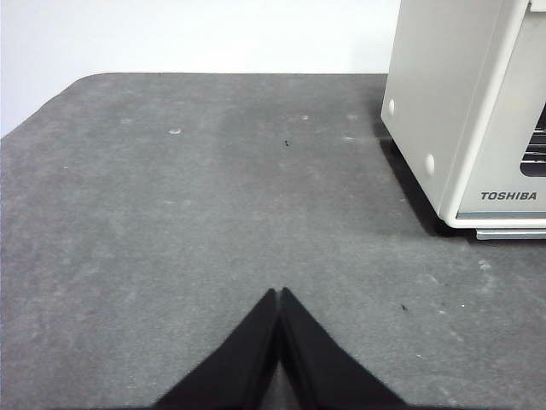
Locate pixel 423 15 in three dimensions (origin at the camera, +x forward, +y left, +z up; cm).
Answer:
(33.0, -12.2, 16.1)

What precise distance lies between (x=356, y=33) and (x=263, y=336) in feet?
2.257

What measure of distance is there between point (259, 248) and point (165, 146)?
21.8cm

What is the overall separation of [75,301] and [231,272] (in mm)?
109

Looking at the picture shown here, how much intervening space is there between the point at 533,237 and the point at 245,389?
31.4 cm

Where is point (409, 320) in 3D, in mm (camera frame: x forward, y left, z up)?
(258, -86, -77)

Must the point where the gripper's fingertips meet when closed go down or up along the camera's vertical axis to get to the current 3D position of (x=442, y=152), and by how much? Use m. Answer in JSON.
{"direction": "up", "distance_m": 0.070}

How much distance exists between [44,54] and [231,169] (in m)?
0.489

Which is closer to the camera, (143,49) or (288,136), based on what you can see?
(288,136)

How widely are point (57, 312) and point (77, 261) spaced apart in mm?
49

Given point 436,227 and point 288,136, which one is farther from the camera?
point 288,136

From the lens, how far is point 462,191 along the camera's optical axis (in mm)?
282

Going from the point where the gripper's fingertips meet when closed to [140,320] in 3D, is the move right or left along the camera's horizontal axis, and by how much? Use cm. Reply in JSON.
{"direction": "left", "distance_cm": 9.3}

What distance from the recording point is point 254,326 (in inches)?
3.74

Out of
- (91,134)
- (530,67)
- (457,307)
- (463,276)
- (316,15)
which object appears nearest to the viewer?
(530,67)

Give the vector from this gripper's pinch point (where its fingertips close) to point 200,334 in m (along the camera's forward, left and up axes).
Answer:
(0.125, 0.052, -0.053)

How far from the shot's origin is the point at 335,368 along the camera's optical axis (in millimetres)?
75

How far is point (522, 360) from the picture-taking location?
0.768 feet

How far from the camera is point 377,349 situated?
0.240 metres

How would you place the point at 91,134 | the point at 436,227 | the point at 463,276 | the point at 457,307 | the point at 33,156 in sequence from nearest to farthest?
1. the point at 457,307
2. the point at 463,276
3. the point at 436,227
4. the point at 33,156
5. the point at 91,134

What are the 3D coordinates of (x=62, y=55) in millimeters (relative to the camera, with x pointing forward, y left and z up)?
(676, 377, 262)

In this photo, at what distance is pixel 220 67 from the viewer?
2.309 ft

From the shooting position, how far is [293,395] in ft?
0.707

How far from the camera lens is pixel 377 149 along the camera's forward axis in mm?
463

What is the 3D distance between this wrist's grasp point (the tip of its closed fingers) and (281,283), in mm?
164

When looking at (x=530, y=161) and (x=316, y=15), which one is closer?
(x=530, y=161)

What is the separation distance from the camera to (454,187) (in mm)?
283
